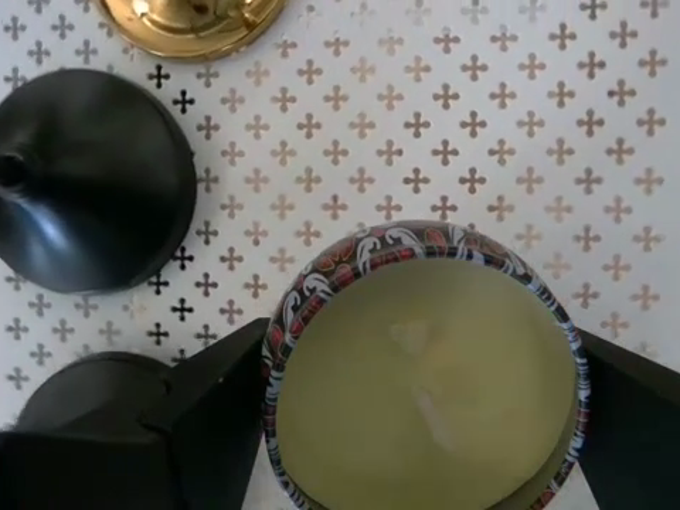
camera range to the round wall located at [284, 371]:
99 millimetres
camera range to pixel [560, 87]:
121 millimetres
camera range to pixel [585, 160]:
121 millimetres
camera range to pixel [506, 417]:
100 millimetres
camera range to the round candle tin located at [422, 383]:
101 millimetres
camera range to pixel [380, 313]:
98 millimetres
